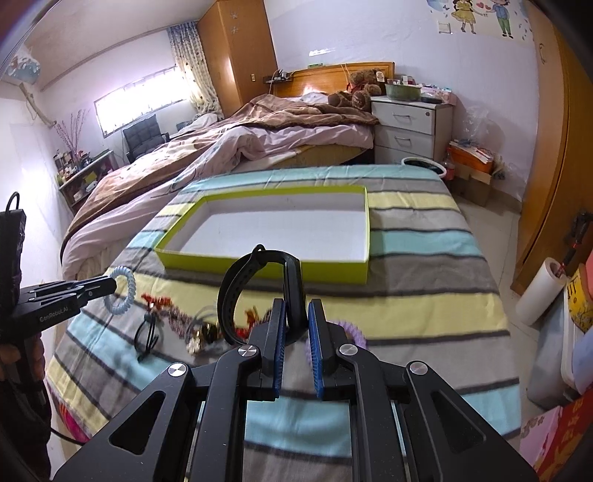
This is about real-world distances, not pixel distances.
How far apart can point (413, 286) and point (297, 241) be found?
0.15 metres

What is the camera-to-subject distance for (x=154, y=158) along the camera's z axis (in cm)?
133.3

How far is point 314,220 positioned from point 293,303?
211 millimetres

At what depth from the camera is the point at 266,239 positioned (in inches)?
11.95

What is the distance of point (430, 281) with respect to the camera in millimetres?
206

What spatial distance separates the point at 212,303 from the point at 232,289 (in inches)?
4.63

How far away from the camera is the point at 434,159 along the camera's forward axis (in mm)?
1022

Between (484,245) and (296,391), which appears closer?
(296,391)

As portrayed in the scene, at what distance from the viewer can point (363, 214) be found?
31.1 cm

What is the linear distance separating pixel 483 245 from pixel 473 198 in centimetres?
41.3

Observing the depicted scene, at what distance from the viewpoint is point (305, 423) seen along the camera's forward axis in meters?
0.13

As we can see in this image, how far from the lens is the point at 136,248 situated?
0.35 meters

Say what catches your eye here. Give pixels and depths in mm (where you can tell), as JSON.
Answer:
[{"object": "lime-green box", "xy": [259, 222], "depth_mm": 338}, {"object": "black elastic", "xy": [148, 333], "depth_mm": 213}, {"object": "black band", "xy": [237, 292]}]

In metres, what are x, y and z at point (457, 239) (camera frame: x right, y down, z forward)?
(0.208, -0.012, 0.238)

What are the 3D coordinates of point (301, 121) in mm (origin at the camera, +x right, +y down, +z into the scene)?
(38, -670, 1068)

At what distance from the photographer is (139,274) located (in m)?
0.29

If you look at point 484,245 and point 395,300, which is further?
point 484,245

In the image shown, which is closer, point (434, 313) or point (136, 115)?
point (434, 313)
